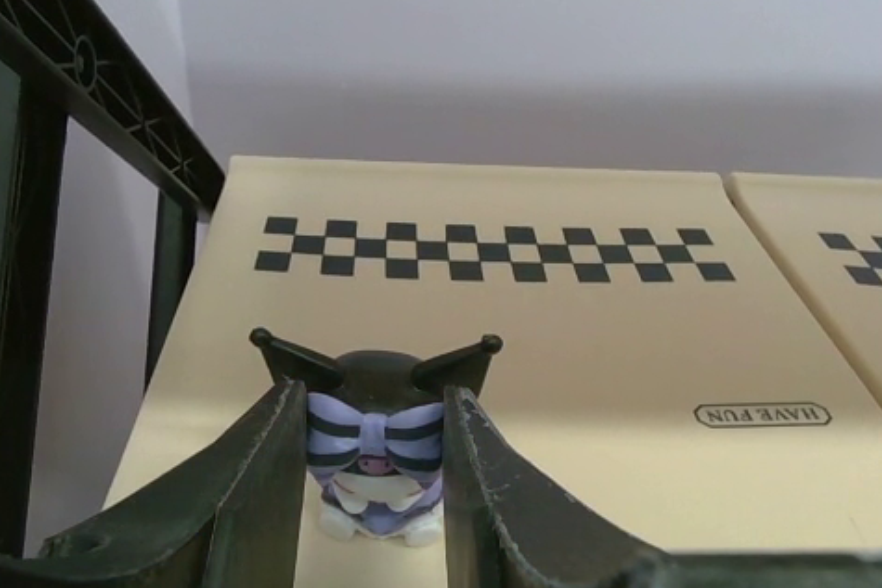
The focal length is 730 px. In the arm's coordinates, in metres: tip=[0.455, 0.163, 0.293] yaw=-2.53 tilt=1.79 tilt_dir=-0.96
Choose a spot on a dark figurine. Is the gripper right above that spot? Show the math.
Dark figurine: at (376, 401)
Going straight down, the gripper lands at: (374, 405)
Error right in the image: about 0.000 m
Error up in the image: about 0.000 m
Image right, in the arm's axes = (cos(yaw), sin(yaw)) = (cos(-2.53), sin(-2.53)) = (-0.819, -0.574)
Image up, in the arm's axes = (-sin(yaw), cos(yaw)) = (0.574, -0.819)
Move = error right * image right + error up * image up = 0.000 * (-0.819, -0.574) + 0.000 * (0.574, -0.819) = (0.000, 0.000) m
Goal = tip + move = (0.455, 0.163) + (0.000, 0.000) = (0.455, 0.163) m
Distance to move = sqrt(0.000^2 + 0.000^2) = 0.000 m
Lined up (within 0.02 m)? 0.000 < 0.02, so yes
